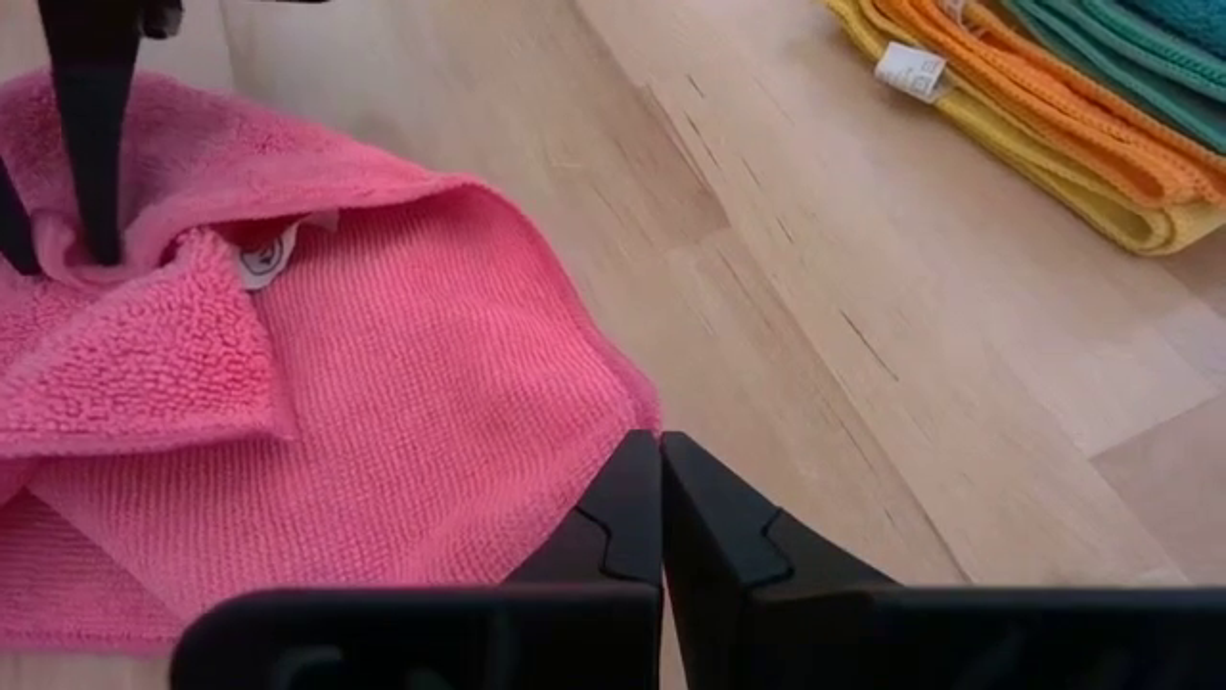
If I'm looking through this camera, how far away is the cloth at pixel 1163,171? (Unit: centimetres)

Approximately 17.1cm

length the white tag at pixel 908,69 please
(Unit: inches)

Approximately 0.8in

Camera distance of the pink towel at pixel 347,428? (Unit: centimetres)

Approximately 15.7cm

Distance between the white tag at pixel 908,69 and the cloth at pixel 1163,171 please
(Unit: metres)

Approximately 0.080m

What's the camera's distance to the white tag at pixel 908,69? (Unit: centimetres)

Approximately 21.2cm

